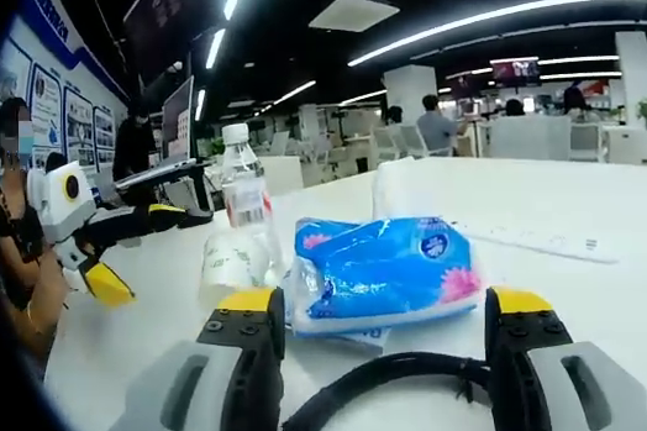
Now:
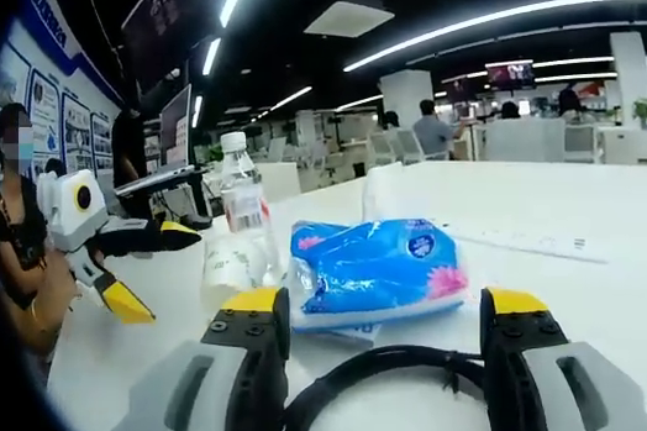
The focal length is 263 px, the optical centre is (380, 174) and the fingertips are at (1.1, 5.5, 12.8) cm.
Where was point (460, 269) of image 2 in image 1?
[473, 271]
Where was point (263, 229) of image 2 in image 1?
[265, 224]
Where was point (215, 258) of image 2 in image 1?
[214, 256]
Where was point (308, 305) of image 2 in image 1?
[313, 309]
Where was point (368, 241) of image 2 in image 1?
[379, 240]
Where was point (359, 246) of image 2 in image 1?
[369, 245]
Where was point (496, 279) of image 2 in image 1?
[503, 278]
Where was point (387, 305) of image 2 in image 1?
[398, 310]
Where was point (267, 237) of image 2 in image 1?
[268, 233]
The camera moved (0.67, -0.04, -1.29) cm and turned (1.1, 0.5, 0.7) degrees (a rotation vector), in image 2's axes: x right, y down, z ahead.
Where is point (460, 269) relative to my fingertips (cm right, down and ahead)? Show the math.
Same point in image 1: (473, 271)
Lens distortion: too large to triangulate
Depth ~ 18.6 cm
Right of the camera ~ 6.1 cm
Down from the camera ~ 7.3 cm
From the fingertips = (right, down, depth) - fingertips = (6.1, 7.3, 18.6) - (1.1, 5.5, 12.8) = (5.0, 1.8, 5.8) cm
Between the fingers? no
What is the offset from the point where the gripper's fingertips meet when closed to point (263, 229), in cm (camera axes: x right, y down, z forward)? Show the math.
Same point in image 1: (265, 224)
Lens distortion: small
Corrected for the turn = (265, 224) rotated by (-1.1, -0.5, -0.7) degrees = (262, 231)
Parallax in y = 231 - 229 = 2 px, too small to triangulate
Depth ~ 28.6 cm
Right of the camera ~ -14.0 cm
Down from the camera ~ 6.4 cm
From the fingertips = (right, down, depth) - fingertips = (-14.0, 6.4, 28.6) - (1.1, 5.5, 12.8) = (-15.1, 0.9, 15.8) cm
Between the fingers? no
